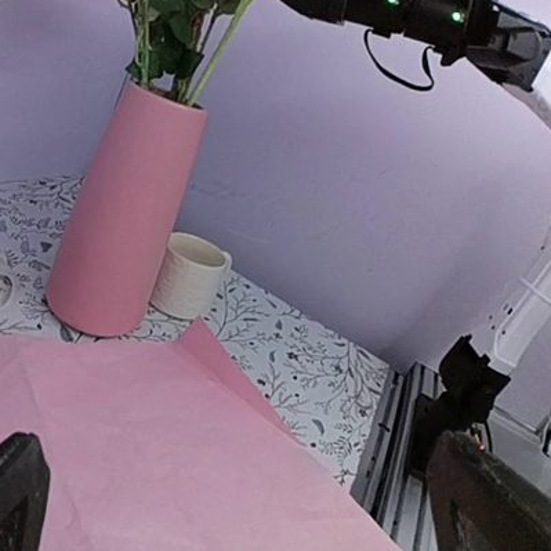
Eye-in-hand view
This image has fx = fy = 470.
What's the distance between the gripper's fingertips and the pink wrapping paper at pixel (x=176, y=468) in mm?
~336 millimetres
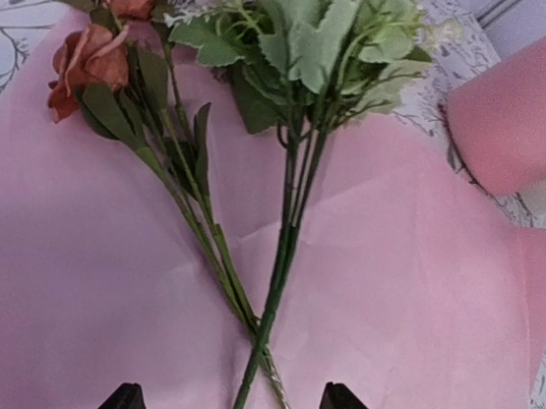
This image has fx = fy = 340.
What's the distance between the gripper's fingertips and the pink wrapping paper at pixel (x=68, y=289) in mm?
~91 millimetres
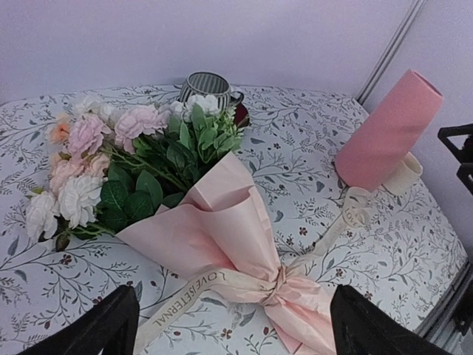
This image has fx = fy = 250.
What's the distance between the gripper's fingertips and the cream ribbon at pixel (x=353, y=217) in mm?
~424 millimetres
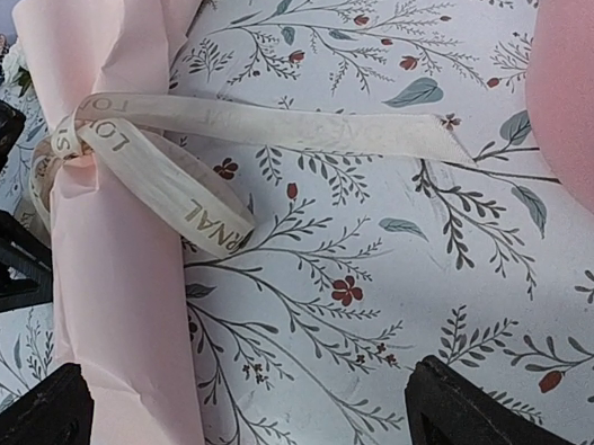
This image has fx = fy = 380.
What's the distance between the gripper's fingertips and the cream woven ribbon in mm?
~108 millimetres
